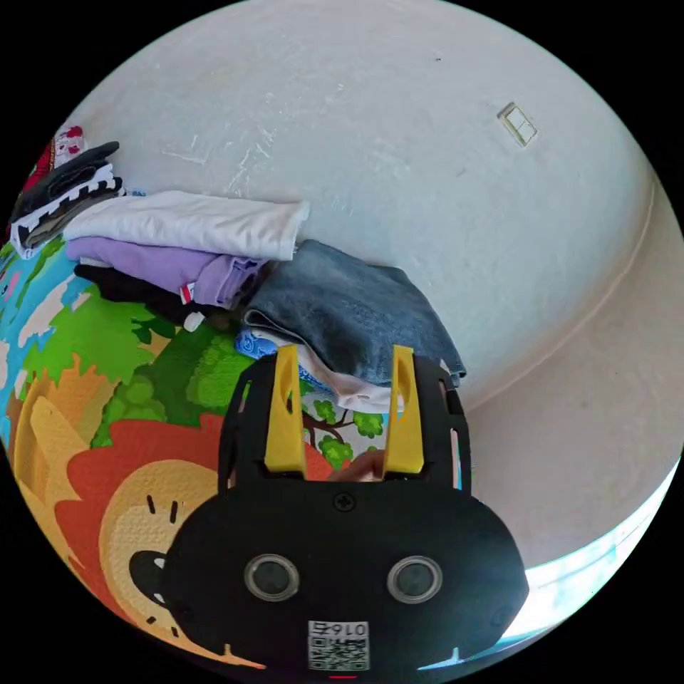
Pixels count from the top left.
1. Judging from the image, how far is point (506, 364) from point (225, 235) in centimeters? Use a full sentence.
The Euclidean distance from point (506, 364) to point (225, 235) measures 123.5 centimeters.
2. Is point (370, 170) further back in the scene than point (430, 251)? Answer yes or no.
no
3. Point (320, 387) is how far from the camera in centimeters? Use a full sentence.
Point (320, 387) has a depth from the camera of 30.8 centimeters.
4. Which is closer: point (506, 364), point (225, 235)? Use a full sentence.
The nearer to the camera, of point (506, 364) and point (225, 235), is point (225, 235).
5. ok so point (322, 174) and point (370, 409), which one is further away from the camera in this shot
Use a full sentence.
Of the pair point (322, 174) and point (370, 409), the one farther out is point (322, 174).
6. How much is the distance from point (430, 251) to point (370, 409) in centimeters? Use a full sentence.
Point (370, 409) lies at a distance from point (430, 251) of about 45.2 centimeters.
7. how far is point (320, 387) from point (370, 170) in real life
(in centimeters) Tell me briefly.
Straight-line distance, point (370, 170) to point (320, 387): 47.6 centimeters.
